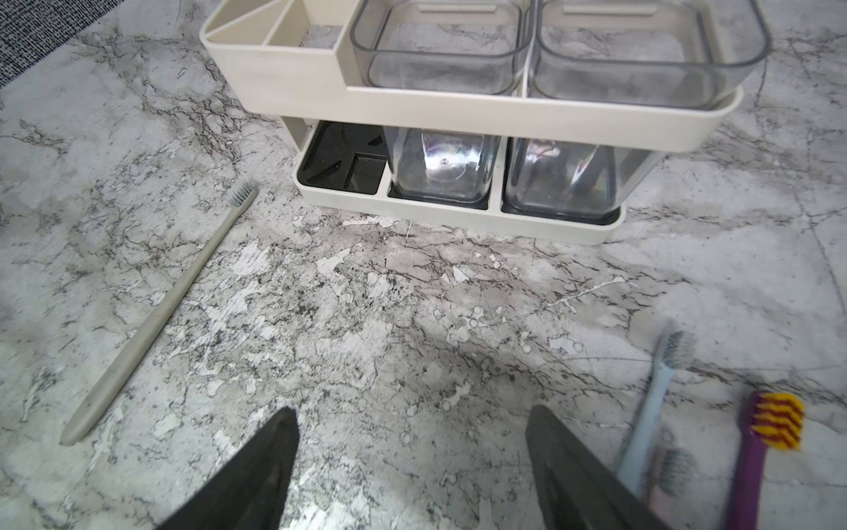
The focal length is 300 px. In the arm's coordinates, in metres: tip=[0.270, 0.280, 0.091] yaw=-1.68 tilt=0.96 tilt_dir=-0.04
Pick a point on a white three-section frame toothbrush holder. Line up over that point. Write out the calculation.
White three-section frame toothbrush holder: at (289, 80)
Going straight down, the gripper lands at: (428, 427)
Offset right in the picture ≈ -0.056 m
Offset up in the picture ≈ 0.132 m
Picture right, in the arm's axes = (cos(yaw), sin(yaw)) = (cos(-1.68), sin(-1.68)) = (-0.109, -0.994)
Picture up, in the arm's axes = (-sin(yaw), cos(yaw)) = (0.994, -0.109)
Move = offset right * picture right + offset up * picture up = -0.056 * (-0.109, -0.994) + 0.132 * (0.994, -0.109) = (0.137, 0.041) m
Goal = tip + move = (0.270, 0.280) + (0.137, 0.041) = (0.407, 0.321) m
Distance to move = sqrt(0.137^2 + 0.041^2) = 0.143 m
Lined up before the move (within 0.02 m)? 0.143 >= 0.02, so no
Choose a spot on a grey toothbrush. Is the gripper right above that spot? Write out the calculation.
Grey toothbrush: at (242, 192)
Going straight down, the gripper lands at: (428, 427)
Offset right in the picture ≈ -0.145 m
Offset up in the picture ≈ 0.153 m
Picture right, in the arm's axes = (cos(yaw), sin(yaw)) = (cos(-1.68), sin(-1.68)) = (-0.109, -0.994)
Picture up, in the arm's axes = (-sin(yaw), cos(yaw)) = (0.994, -0.109)
Move = offset right * picture right + offset up * picture up = -0.145 * (-0.109, -0.994) + 0.153 * (0.994, -0.109) = (0.168, 0.127) m
Goal = tip + move = (0.270, 0.280) + (0.168, 0.127) = (0.438, 0.407) m
Distance to move = sqrt(0.168^2 + 0.127^2) = 0.211 m
Lined up (within 0.02 m)? 0.211 >= 0.02, so no
